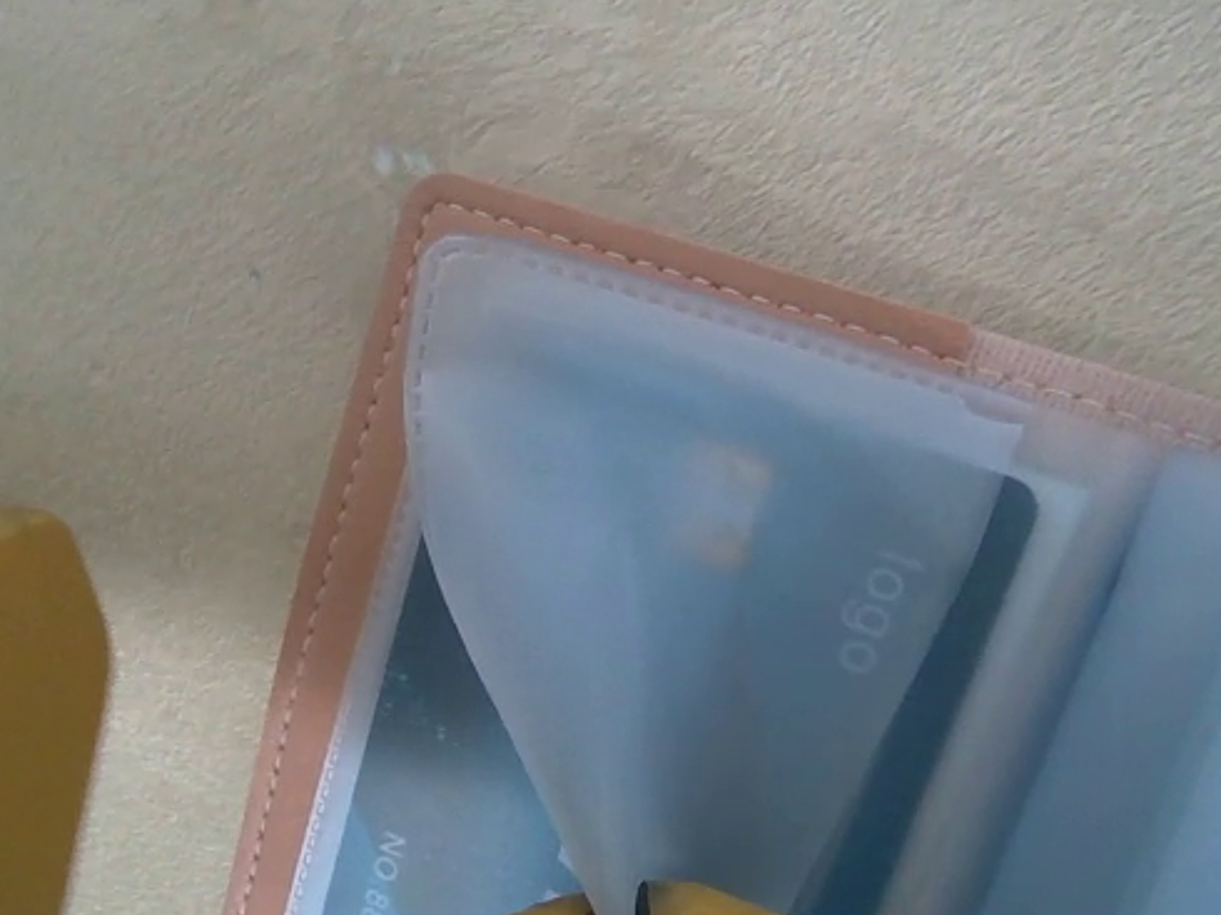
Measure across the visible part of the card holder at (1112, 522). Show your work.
Physical size ≈ 9.5 cm
Edge pixels: (299, 584), (1173, 837)
Apparent size = √((1173 - 299)² + (837 - 584)²) = 910 px
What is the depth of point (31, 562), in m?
0.068
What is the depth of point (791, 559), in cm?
9.4
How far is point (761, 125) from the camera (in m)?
0.094
